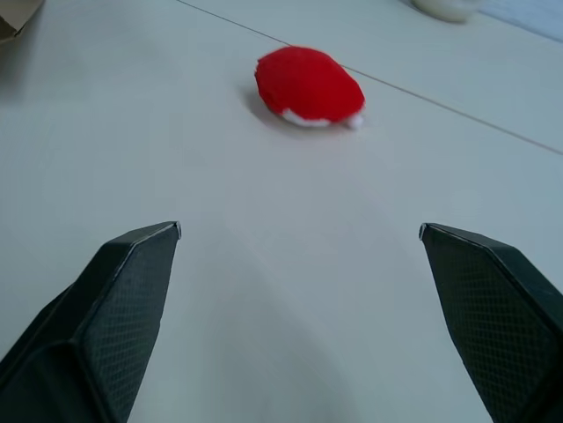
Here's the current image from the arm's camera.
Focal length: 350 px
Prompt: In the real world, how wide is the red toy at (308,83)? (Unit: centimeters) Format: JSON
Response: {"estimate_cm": 7.2}

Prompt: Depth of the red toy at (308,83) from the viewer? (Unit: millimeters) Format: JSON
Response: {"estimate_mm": 216}

